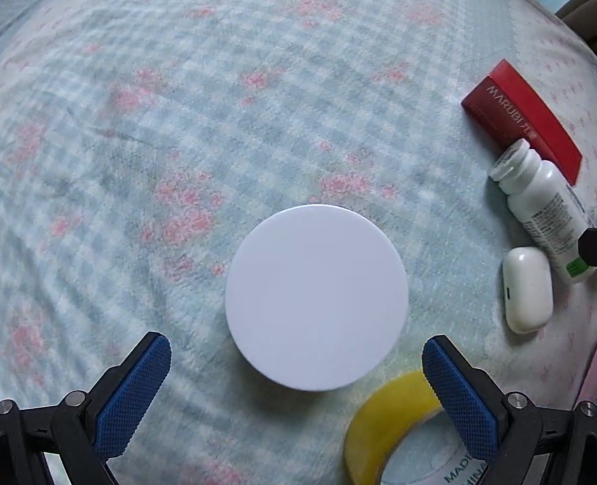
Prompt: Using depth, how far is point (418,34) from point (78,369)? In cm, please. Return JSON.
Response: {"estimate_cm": 35.1}

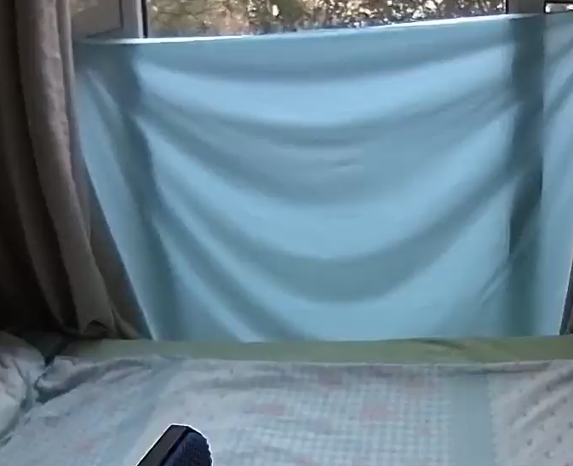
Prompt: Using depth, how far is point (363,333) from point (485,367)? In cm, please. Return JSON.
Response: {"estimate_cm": 43.9}

